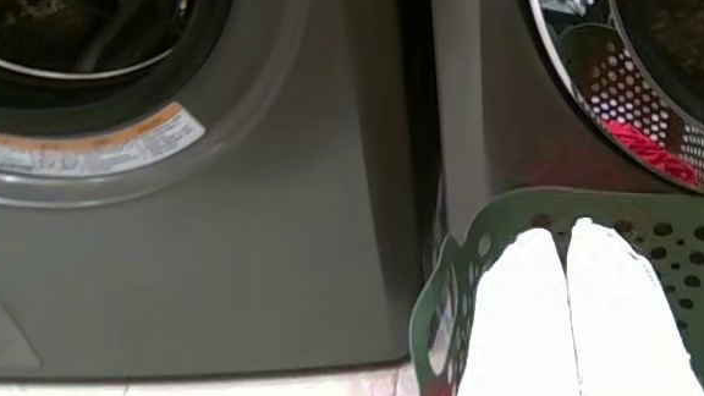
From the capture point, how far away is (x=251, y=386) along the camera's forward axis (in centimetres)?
102.9

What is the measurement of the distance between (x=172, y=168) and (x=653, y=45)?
482 mm

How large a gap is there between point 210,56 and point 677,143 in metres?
0.441

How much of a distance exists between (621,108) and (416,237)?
292 millimetres

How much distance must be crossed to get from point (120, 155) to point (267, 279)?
0.648 ft

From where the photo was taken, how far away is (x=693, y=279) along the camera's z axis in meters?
0.774

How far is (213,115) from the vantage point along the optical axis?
82.9 cm

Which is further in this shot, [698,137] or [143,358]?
[143,358]

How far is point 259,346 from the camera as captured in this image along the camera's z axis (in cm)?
99.5

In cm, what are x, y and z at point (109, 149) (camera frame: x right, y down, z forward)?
(-23.7, -4.5, 86.7)

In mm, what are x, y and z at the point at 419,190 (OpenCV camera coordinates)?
(75, -8, 869)

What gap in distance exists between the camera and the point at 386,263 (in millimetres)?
908

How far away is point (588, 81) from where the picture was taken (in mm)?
686

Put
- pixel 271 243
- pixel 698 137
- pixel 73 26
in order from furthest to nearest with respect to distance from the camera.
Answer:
1. pixel 73 26
2. pixel 271 243
3. pixel 698 137

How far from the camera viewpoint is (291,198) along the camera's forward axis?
2.799 ft

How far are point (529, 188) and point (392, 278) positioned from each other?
0.727 feet

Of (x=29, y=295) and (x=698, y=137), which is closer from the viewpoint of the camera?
(x=698, y=137)

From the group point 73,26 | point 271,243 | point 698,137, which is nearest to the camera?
point 698,137

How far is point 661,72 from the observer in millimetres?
664

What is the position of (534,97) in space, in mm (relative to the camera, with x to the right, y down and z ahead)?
(165, -91, 715)

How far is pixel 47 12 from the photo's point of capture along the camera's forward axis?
121.6cm

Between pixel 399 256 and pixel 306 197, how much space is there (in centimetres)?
13.0

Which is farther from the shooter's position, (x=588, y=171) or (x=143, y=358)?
(x=143, y=358)
